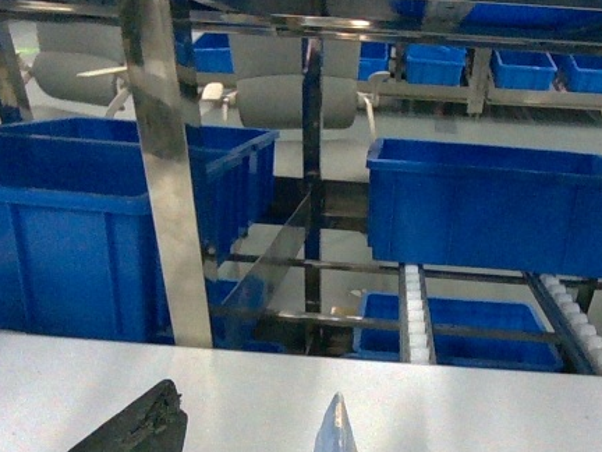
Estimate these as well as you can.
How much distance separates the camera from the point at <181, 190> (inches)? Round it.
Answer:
I'd say 18 inches.
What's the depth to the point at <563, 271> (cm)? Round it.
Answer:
Somewhere near 87 centimeters.
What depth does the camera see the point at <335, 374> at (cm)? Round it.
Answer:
The depth is 50 centimeters.
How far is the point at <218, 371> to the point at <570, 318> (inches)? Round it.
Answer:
My estimate is 20 inches.
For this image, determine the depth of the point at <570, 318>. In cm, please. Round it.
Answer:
Approximately 73 centimeters.
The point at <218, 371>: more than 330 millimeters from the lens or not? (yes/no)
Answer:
Yes
